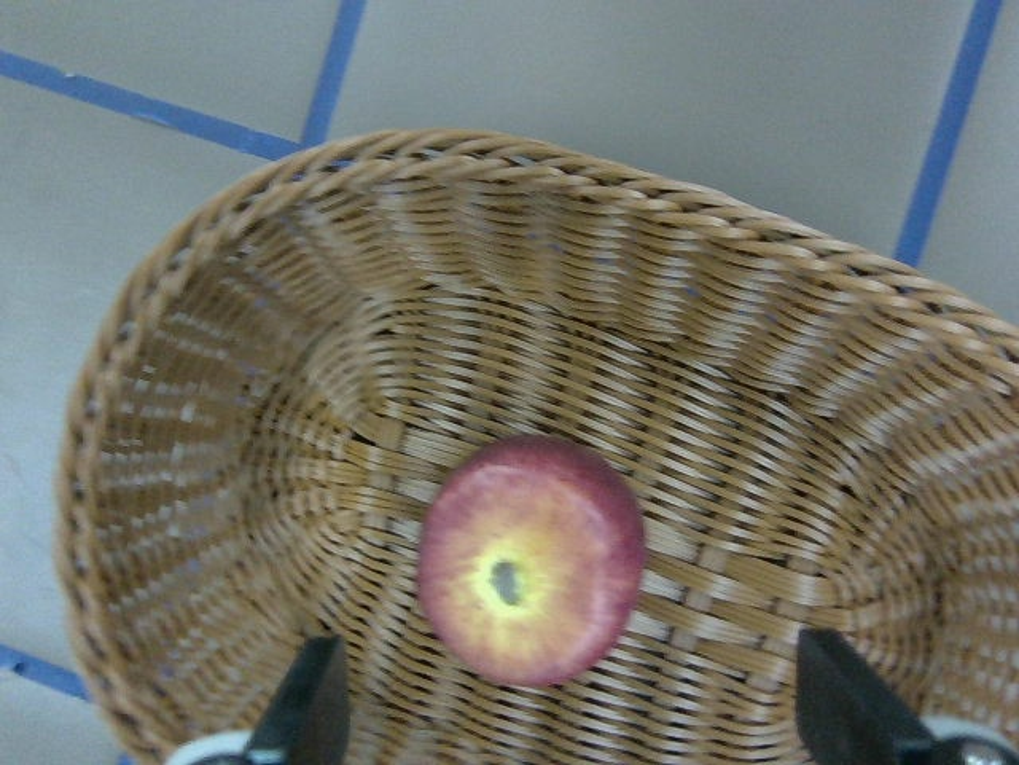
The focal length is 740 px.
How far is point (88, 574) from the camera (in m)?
0.231
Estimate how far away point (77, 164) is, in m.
0.307
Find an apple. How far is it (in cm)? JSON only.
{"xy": [532, 533], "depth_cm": 22.7}
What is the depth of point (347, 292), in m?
0.279
